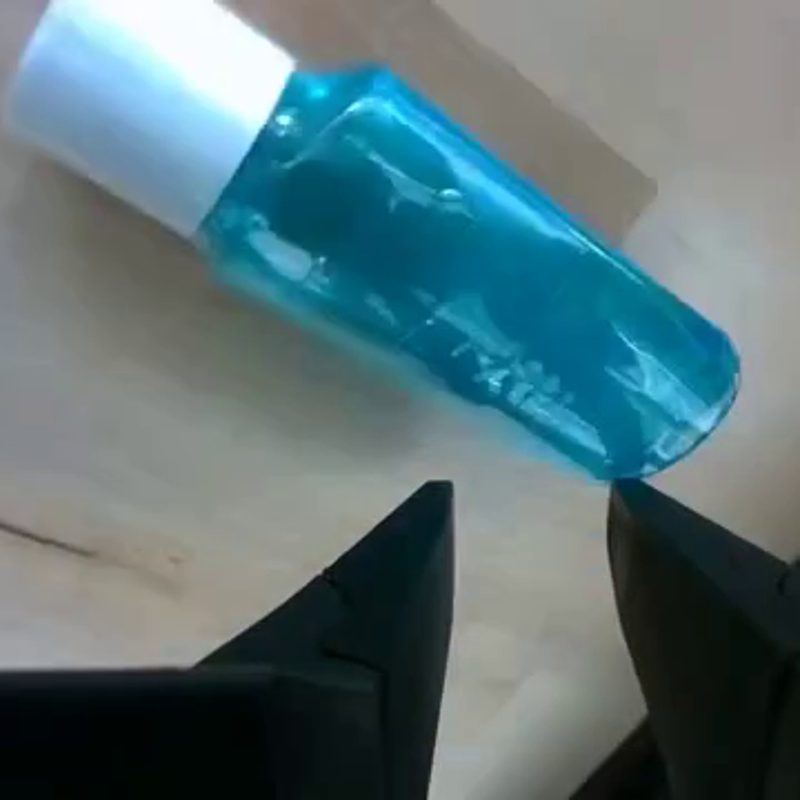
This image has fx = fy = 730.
Horizontal side of the fingertips where the small blue bottle appears: left
The small blue bottle, compared to the white cap at (152, 78), appears on the right side in the image.
The answer for where the white cap at (152, 78) is vertically in the image relative to the small blue bottle is up.
